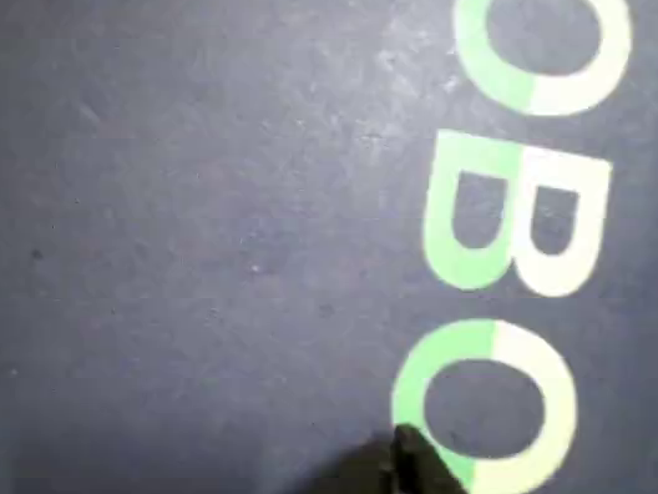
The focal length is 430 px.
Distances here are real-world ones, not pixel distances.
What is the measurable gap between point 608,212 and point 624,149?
15 millimetres

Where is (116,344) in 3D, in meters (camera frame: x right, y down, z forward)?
(-0.042, 0.019, 0.086)

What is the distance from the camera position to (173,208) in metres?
0.087

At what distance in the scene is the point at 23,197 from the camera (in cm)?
8.5

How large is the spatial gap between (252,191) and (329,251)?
0.020 meters

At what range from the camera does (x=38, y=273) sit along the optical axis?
0.278 ft

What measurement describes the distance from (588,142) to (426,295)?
0.162 feet

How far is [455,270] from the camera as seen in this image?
0.093m

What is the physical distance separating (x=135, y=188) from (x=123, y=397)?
0.136ft

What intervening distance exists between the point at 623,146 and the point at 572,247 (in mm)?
25

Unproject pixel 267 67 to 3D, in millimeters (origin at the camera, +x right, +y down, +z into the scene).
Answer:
(-12, -36, 90)

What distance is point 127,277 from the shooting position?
0.086m

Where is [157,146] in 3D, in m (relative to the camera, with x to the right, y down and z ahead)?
(-0.034, -0.020, 0.087)

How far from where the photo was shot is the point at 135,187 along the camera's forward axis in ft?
0.284

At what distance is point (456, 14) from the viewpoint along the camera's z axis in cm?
9.3

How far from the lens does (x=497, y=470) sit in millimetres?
93

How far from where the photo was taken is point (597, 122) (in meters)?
0.096

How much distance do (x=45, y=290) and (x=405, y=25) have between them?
9.0 centimetres
